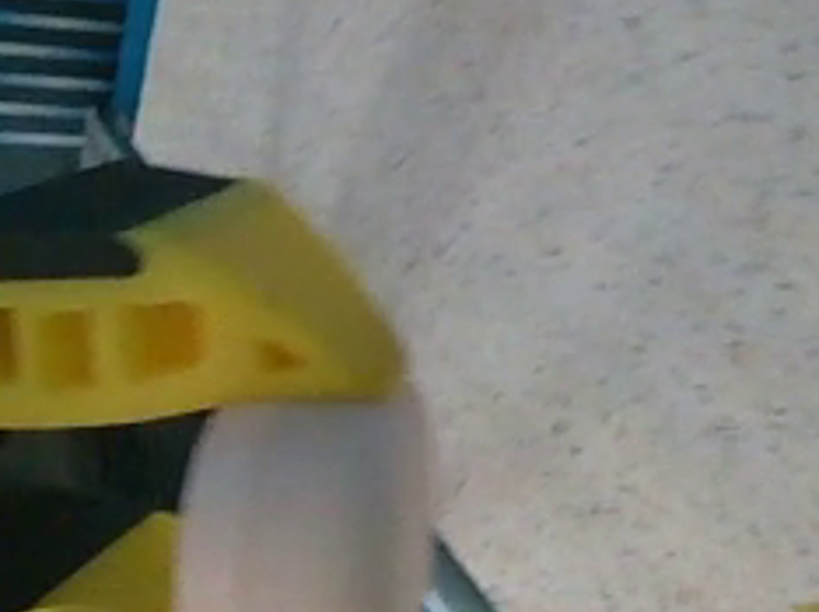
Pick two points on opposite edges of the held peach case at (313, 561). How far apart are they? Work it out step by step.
Physical size: about 3.3 cm
Edges: (176, 561), (432, 561)
Size in pixels = 432 - 176 = 256 px
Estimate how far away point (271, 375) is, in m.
0.17
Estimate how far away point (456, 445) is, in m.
0.47
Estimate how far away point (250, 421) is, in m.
0.17
